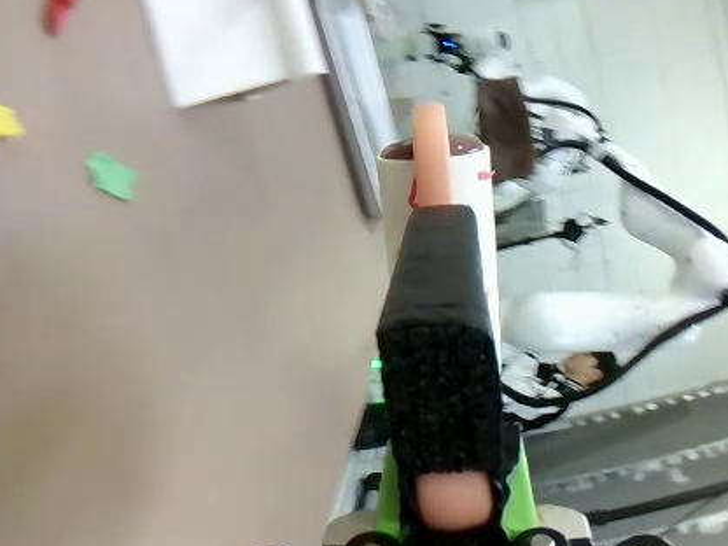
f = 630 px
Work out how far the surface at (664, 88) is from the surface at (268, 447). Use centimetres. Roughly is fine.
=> Around 382 centimetres.
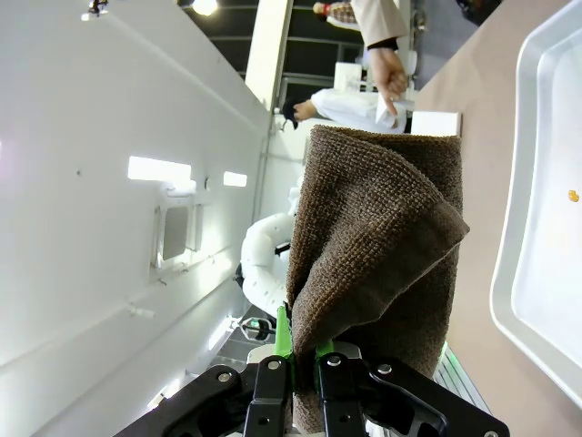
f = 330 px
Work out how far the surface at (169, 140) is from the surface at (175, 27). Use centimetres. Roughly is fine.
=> Around 109 centimetres.
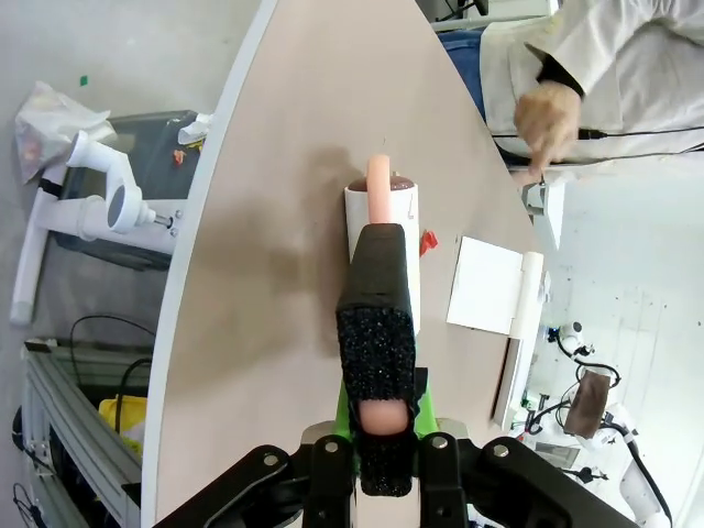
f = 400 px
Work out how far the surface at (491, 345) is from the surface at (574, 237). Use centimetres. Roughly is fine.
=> Around 354 centimetres.
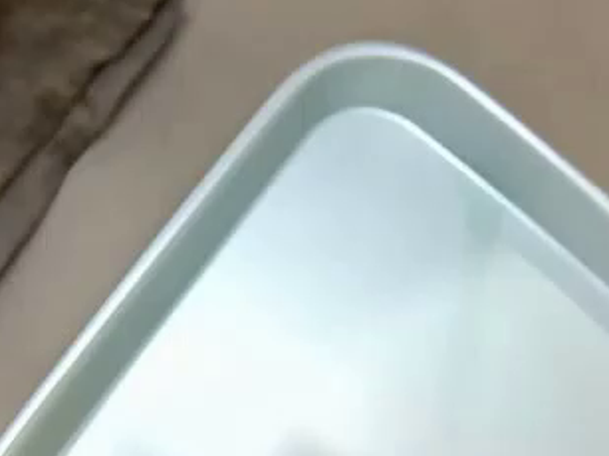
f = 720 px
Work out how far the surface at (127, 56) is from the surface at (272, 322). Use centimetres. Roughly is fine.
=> Around 11 centimetres.
